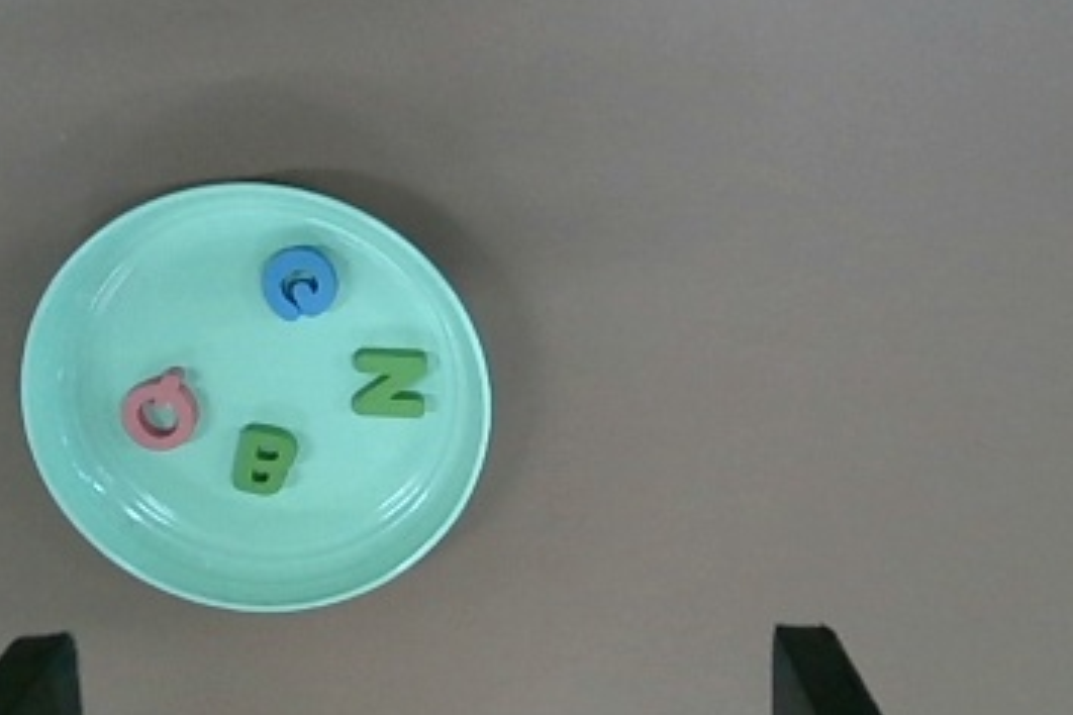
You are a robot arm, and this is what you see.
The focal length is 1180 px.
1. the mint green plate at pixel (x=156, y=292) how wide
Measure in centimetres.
About 19.8 cm across.
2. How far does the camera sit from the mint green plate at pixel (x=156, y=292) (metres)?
Depth: 0.503 m.
